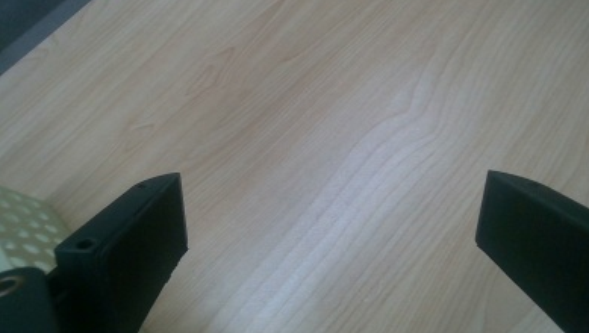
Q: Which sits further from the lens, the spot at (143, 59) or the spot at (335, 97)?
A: spot at (143, 59)
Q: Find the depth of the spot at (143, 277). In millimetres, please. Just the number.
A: 73
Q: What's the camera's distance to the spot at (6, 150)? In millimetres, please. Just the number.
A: 300
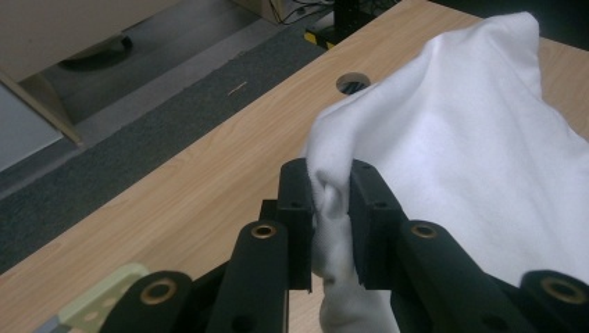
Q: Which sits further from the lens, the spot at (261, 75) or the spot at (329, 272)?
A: spot at (261, 75)
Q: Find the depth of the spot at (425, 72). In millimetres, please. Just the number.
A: 137
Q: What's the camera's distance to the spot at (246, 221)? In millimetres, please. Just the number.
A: 333
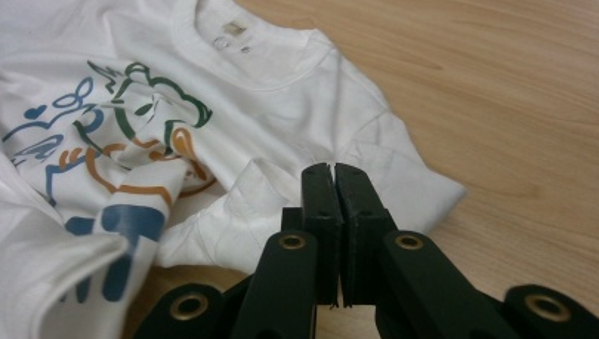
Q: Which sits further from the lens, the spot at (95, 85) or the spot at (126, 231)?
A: spot at (95, 85)
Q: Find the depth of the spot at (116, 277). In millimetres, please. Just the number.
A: 114
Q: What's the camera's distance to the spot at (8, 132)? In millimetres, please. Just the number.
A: 201
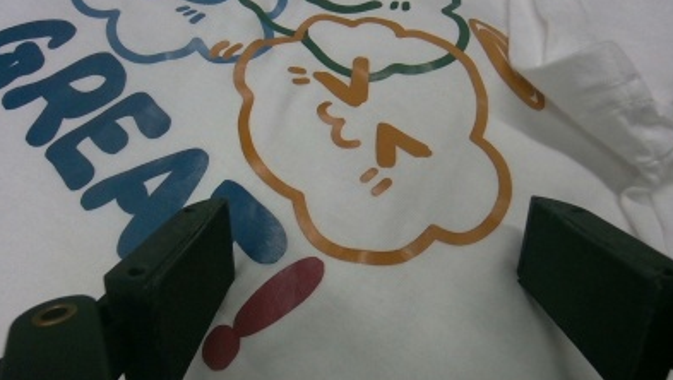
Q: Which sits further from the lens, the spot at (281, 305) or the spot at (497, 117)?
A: spot at (497, 117)
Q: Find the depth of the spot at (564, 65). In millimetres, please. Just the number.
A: 139
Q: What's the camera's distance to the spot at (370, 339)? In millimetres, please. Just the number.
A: 92
